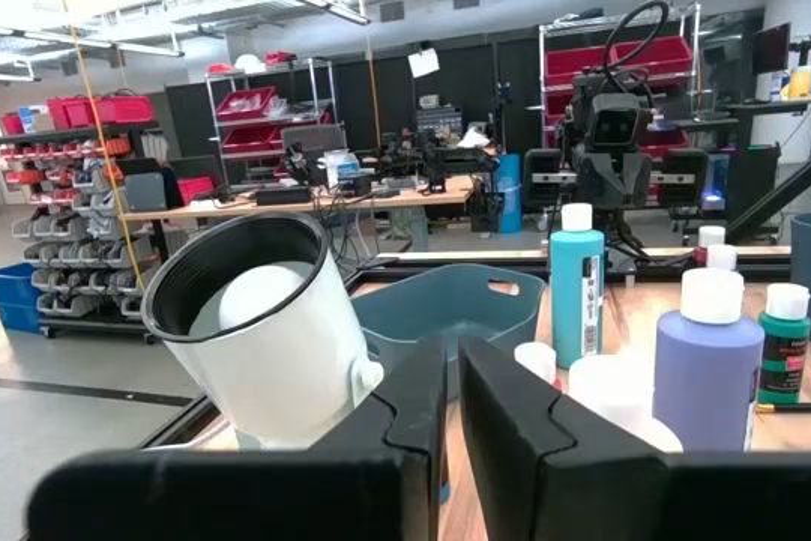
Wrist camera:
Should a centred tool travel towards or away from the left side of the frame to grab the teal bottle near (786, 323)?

away from

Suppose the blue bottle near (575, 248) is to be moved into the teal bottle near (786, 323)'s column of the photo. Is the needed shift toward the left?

no

